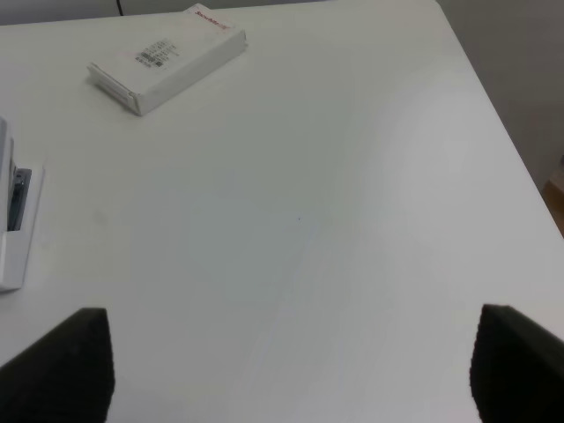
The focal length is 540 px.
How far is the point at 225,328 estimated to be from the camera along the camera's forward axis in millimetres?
403

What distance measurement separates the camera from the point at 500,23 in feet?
2.734

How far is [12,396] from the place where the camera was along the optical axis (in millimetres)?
82

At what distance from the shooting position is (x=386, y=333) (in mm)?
403

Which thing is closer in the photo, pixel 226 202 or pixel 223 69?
pixel 226 202

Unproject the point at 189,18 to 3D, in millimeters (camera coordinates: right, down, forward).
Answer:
(-103, -213, 594)

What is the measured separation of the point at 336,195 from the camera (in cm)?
48.2

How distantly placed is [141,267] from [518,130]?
85.7cm

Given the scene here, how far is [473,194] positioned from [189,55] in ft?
1.017

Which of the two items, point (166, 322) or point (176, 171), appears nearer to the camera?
point (166, 322)

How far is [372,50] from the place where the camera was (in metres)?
0.609

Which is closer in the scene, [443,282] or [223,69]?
[443,282]

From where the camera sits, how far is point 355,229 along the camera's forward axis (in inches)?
18.09

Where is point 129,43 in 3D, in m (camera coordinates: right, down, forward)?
(-0.160, -0.174, 0.560)

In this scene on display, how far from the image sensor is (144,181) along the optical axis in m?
0.487

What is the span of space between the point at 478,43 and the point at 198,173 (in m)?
0.581

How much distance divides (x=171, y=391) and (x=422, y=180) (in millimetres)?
283
